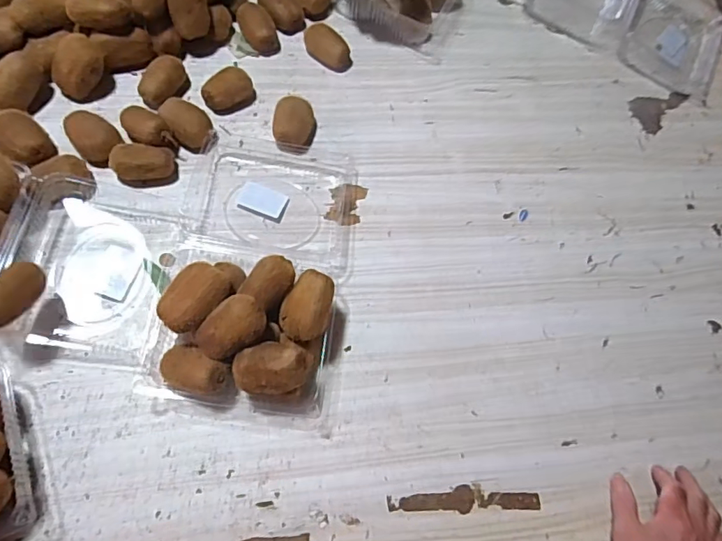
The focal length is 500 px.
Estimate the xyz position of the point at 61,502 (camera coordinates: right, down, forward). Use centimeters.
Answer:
(-30.8, 23.8, 50.0)

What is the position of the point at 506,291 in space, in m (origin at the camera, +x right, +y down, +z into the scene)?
(0.188, 0.027, 0.654)

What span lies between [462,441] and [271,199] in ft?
1.24

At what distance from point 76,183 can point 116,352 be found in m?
0.21

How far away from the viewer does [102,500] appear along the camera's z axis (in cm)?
50.6

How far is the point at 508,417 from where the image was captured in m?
0.60

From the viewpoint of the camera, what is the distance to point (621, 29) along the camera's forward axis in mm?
797

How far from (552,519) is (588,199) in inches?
16.57

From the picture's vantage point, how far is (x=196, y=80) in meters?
0.69

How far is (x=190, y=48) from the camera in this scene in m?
0.69

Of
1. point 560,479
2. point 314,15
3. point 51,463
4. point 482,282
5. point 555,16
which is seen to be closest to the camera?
point 51,463

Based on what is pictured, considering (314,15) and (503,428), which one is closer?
(503,428)

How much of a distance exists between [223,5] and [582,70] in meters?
0.56

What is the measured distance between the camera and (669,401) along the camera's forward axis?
0.63 metres

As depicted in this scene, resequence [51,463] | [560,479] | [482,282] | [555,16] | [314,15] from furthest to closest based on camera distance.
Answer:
[555,16]
[314,15]
[482,282]
[560,479]
[51,463]

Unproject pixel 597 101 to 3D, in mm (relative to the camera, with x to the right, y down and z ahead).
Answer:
(363, -260, 780)

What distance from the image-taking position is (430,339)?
61.8 centimetres

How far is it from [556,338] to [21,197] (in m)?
0.66

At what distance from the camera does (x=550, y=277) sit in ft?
2.20

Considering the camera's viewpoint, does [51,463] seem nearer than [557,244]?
Yes

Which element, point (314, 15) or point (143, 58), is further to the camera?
point (314, 15)

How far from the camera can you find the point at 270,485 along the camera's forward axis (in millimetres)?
536

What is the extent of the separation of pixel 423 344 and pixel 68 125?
1.700 ft
